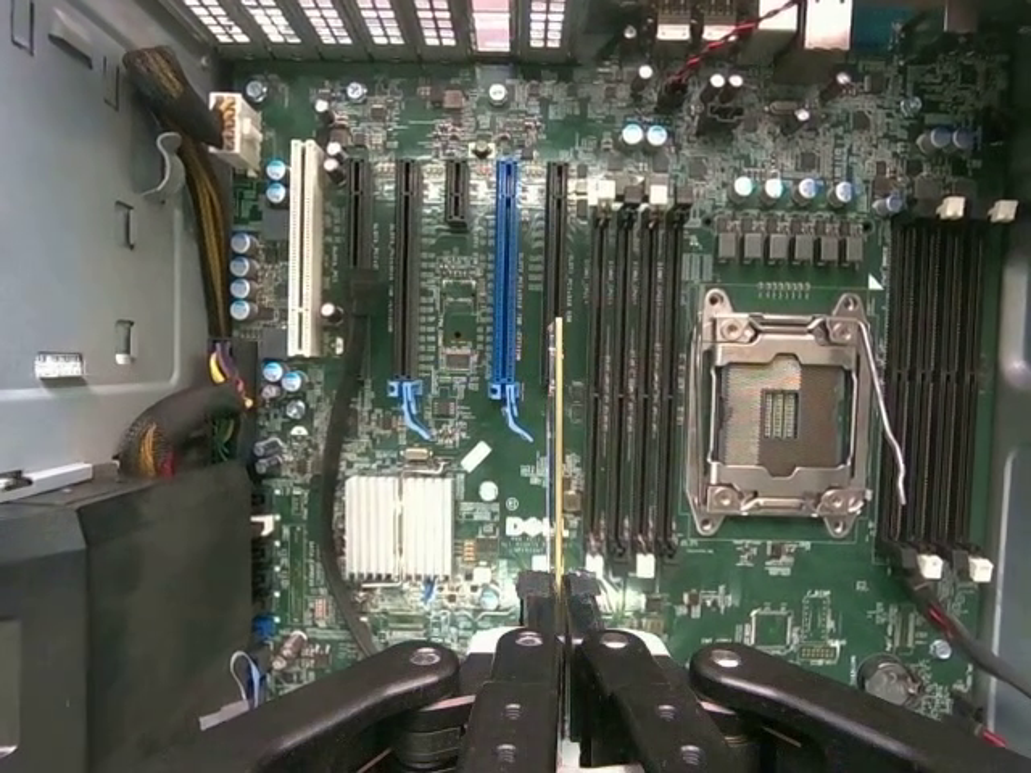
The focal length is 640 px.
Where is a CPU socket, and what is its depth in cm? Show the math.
Pixel: (782, 382)
Opposite edges: (776, 516), (782, 315)
Size in pixels = sqrt((782 - 776)**2 + (516 - 315)**2) = 201 px
Real size ~ 8.3 cm
Depth = focal length * real size / size in pixels = 640 * 8.3 / 201 = 26.4 cm
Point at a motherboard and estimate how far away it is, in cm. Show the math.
Pixel: (682, 342)
Opposite edges: (264, 376), (991, 376)
Size in pixels = 991 - 264 = 727 px
Real size ~ 30.3 cm
Depth = focal length * real size / size in pixels = 640 * 30.3 / 727 = 26.7 cm
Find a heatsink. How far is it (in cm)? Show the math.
Pixel: (398, 519)
Opposite edges: (345, 527), (451, 527)
Size in pixels = 451 - 345 = 106 px
Real size ~ 4.4 cm
Depth = focal length * real size / size in pixels = 640 * 4.4 / 106 = 26.6 cm
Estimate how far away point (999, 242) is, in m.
0.262
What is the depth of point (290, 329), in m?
0.252
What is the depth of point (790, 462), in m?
0.263
